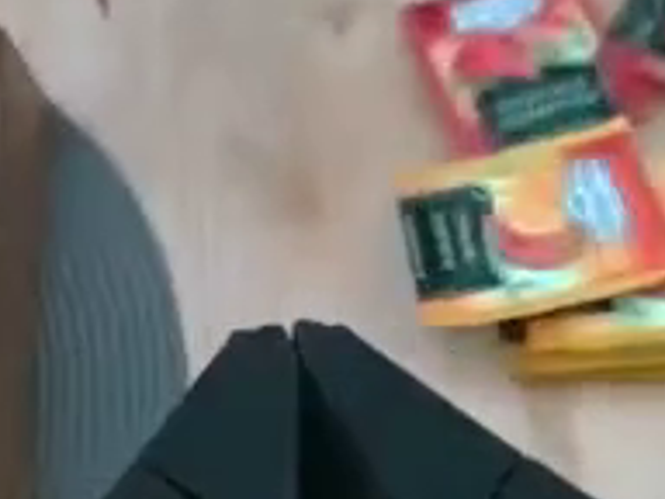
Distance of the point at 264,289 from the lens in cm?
37.7 centimeters or so.
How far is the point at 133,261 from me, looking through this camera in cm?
It's about 38.6 centimeters away.
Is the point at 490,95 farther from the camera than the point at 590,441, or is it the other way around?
My answer is the point at 490,95.
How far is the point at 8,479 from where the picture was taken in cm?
33.7 centimeters from the camera.
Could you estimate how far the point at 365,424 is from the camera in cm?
It's roughly 8.4 centimeters from the lens.
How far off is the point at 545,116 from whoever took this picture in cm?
Approximately 38.4 centimeters.
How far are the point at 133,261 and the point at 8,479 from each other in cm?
8.7 centimeters or so.
